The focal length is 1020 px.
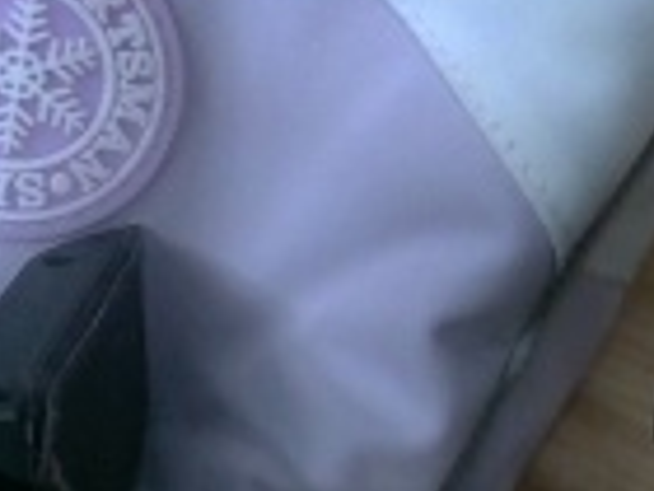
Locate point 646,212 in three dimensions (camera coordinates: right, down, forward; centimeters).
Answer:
(3.9, -0.4, 12.4)

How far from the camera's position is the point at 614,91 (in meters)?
0.095

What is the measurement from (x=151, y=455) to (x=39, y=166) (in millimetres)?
31

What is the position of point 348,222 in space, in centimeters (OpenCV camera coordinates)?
(0.2, -0.2, 9.7)

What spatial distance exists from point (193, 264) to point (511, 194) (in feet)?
0.103

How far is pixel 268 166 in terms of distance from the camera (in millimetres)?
100

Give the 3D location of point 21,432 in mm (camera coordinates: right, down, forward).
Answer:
(-21, 13, 68)

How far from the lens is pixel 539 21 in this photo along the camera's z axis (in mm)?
97

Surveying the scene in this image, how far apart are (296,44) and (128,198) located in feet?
0.075

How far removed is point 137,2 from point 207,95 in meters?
0.011

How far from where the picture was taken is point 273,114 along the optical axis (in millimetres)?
102

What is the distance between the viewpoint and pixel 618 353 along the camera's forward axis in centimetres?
11.8

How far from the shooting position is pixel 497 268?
0.095 m

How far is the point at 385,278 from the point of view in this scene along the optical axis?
3.78 inches

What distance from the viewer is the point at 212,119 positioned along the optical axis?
4.04 inches

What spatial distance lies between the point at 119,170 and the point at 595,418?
0.062 metres

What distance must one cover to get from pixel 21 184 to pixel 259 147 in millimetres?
24

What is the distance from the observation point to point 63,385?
74mm
